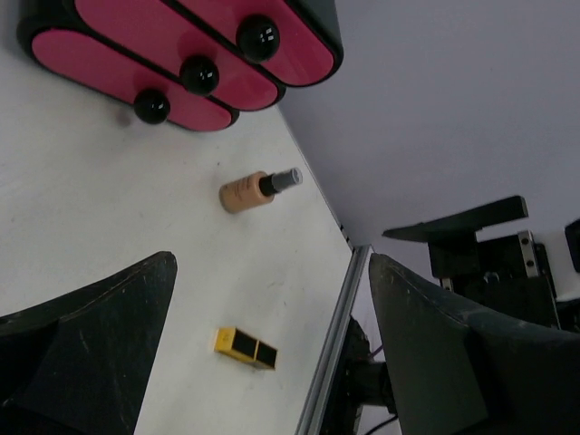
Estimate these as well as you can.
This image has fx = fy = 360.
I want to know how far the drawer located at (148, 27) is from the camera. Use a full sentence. The drawer located at (148, 27) has a depth from the camera of 237 mm.
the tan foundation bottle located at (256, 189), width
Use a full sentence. The real-world width of the tan foundation bottle located at (256, 189) is close to 35 mm.
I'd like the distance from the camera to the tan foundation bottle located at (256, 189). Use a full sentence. The camera's distance to the tan foundation bottle located at (256, 189) comes out to 379 mm.
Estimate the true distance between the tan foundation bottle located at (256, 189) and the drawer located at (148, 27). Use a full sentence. Going straight from the tan foundation bottle located at (256, 189) to the drawer located at (148, 27) covers 183 mm.
